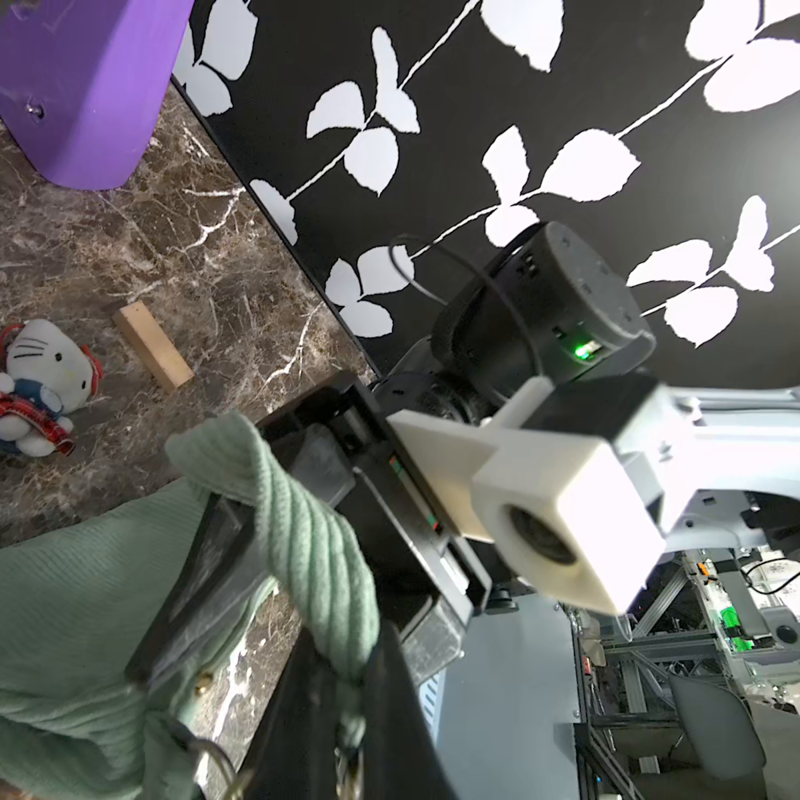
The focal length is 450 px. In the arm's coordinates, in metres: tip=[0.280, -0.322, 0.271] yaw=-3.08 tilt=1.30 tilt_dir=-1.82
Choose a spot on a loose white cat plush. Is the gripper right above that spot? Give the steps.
Loose white cat plush: at (33, 388)
Going straight down, the gripper lands at: (193, 677)
Error right in the picture ≈ -0.054 m
Error up in the picture ≈ 0.153 m
Picture right, in the arm's axes = (cos(yaw), sin(yaw)) = (cos(-3.08), sin(-3.08)) = (-0.998, -0.062)
Picture up, in the arm's axes = (-sin(yaw), cos(yaw)) = (0.062, -0.998)
Move = error right × picture right + error up × picture up = -0.054 × (-0.998, -0.062) + 0.153 × (0.062, -0.998) = (0.063, -0.149) m
New position = tip + move = (0.280, -0.322) + (0.063, -0.149) = (0.343, -0.471) m
Length of the move = √(0.063² + (-0.149)²) = 0.162 m
Lined up (within 0.02 m)? 0.162 ≥ 0.02, so no
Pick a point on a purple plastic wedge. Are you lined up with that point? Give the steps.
Purple plastic wedge: at (83, 89)
Going straight down, the gripper lands at: (193, 677)
Error right in the picture ≈ -0.121 m
Error up in the picture ≈ 0.352 m
Picture right, in the arm's axes = (cos(yaw), sin(yaw)) = (cos(-3.08), sin(-3.08)) = (-0.998, -0.062)
Picture up, in the arm's axes = (-sin(yaw), cos(yaw)) = (0.062, -0.998)
Move = error right × picture right + error up × picture up = -0.121 × (-0.998, -0.062) + 0.352 × (0.062, -0.998) = (0.143, -0.344) m
New position = tip + move = (0.280, -0.322) + (0.143, -0.344) = (0.423, -0.666) m
Length of the move = √(0.143² + (-0.344)²) = 0.373 m
Lined up (within 0.02 m)? 0.373 ≥ 0.02, so no
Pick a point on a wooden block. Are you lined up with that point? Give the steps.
Wooden block: at (151, 347)
Going straight down, the gripper lands at: (193, 677)
Error right in the picture ≈ 0.008 m, ignoring height (the point only appears left of the landing spot because of the viewpoint)
Error up in the picture ≈ 0.244 m
Picture right, in the arm's axes = (cos(yaw), sin(yaw)) = (cos(-3.08), sin(-3.08)) = (-0.998, -0.062)
Picture up, in the arm's axes = (-sin(yaw), cos(yaw)) = (0.062, -0.998)
Move = error right × picture right + error up × picture up = 0.008 × (-0.998, -0.062) + 0.244 × (0.062, -0.998) = (0.007, -0.244) m
New position = tip + move = (0.280, -0.322) + (0.007, -0.244) = (0.287, -0.566) m
Length of the move = √(0.007² + (-0.244)²) = 0.244 m
Lined up (within 0.02 m)? 0.244 ≥ 0.02, so no
